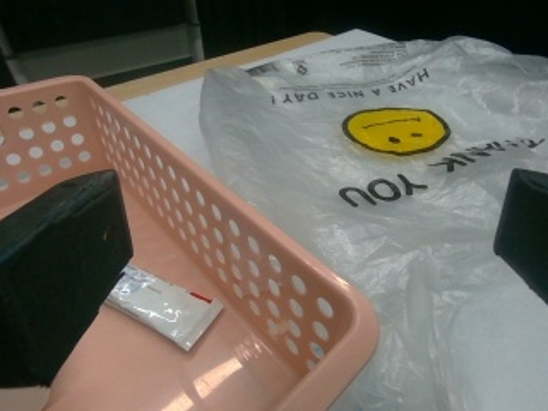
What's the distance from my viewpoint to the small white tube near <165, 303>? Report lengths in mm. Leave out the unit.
215
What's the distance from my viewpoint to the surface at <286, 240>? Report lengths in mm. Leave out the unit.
155
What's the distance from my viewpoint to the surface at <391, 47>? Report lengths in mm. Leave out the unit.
489
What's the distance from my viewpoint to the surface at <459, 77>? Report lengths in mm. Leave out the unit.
458
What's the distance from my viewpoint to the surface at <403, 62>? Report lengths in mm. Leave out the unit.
474
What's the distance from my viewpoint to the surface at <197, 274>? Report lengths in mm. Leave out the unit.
242
